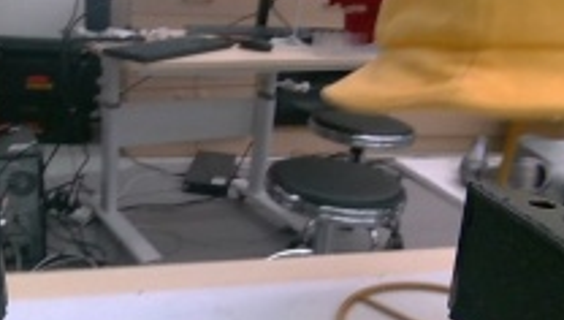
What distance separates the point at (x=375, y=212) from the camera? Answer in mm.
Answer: ~1317mm.
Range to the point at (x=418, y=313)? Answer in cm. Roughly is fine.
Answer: ~45cm.
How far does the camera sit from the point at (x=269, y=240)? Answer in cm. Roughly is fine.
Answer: ~202cm.
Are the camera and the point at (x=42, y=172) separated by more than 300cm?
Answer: No.
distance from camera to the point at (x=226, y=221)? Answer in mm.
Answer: ~2130mm.
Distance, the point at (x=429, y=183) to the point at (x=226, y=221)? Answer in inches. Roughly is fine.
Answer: ~41in.
